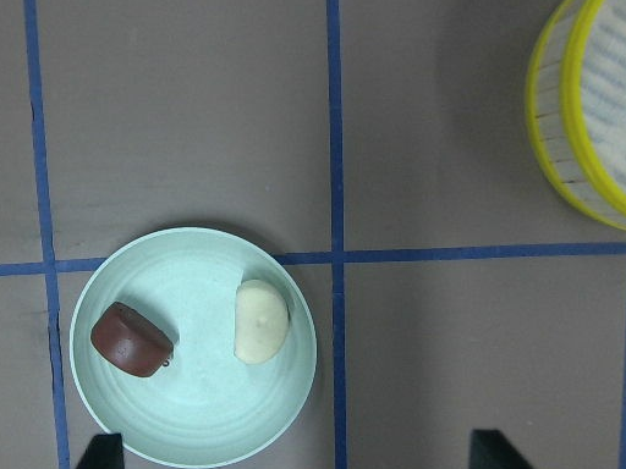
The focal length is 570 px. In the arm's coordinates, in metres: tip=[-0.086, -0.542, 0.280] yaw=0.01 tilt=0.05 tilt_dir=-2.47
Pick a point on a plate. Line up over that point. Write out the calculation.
Plate: at (209, 410)
Where the gripper would land: (279, 266)
Gap right in the image: about -0.059 m
Gap up in the image: about -0.128 m
Image right, in the arm's axes = (cos(yaw), sin(yaw)) = (cos(0.01), sin(0.01)) = (1.000, 0.010)
Image up, in the arm's axes = (-sin(yaw), cos(yaw)) = (-0.010, 1.000)
Move = gap right * image right + gap up * image up = -0.059 * (1.000, 0.010) + (-0.128) * (-0.010, 1.000) = (-0.058, -0.129) m
Target = tip + move = (-0.086, -0.542) + (-0.058, -0.129) = (-0.144, -0.671) m
Length of the move = sqrt((-0.058)^2 + (-0.129)^2) = 0.141 m
Lined up to begin with (within 0.02 m)? 0.141 >= 0.02, so no
